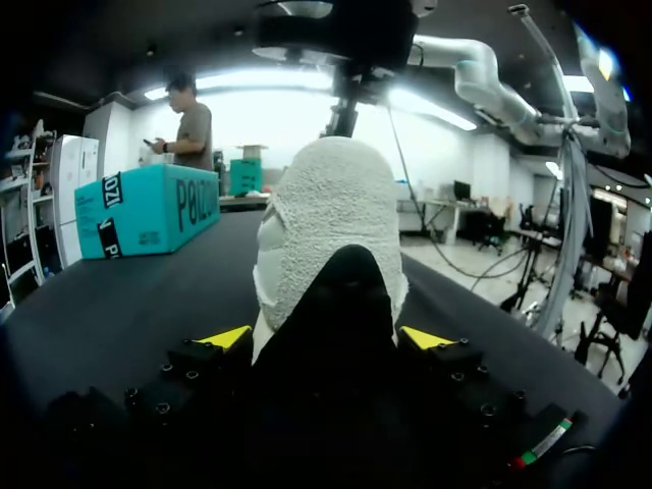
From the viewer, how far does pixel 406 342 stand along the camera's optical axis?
0.281 ft

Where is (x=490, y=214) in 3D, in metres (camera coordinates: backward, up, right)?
(-3.077, 0.651, 3.001)

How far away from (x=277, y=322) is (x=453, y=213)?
425.5 cm

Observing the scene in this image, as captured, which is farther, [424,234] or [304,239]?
[424,234]

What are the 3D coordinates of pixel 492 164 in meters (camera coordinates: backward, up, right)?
(-3.313, 1.823, 3.535)

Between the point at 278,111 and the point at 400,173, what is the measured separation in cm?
218.3

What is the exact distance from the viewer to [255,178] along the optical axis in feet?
8.488

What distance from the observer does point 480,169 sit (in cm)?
362.0

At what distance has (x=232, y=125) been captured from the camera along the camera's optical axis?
2558 mm

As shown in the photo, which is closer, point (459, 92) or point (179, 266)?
point (179, 266)

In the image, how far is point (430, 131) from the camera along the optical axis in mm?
3331

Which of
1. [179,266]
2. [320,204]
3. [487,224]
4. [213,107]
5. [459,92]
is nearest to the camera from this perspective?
[320,204]

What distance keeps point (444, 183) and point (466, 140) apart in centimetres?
135.9

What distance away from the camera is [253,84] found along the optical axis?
2357 millimetres

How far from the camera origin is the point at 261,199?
7.791ft

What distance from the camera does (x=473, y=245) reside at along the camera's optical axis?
10.885 ft

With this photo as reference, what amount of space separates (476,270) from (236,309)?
2869mm

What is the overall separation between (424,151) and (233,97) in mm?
3384

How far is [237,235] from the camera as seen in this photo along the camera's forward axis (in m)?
0.440

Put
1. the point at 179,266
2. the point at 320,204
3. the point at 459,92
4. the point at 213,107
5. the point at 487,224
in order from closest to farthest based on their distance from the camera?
the point at 320,204 → the point at 179,266 → the point at 459,92 → the point at 213,107 → the point at 487,224

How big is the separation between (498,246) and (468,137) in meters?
2.515

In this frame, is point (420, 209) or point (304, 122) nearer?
point (304, 122)

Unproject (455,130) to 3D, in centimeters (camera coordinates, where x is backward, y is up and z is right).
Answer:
(-345.7, 253.1, 274.2)
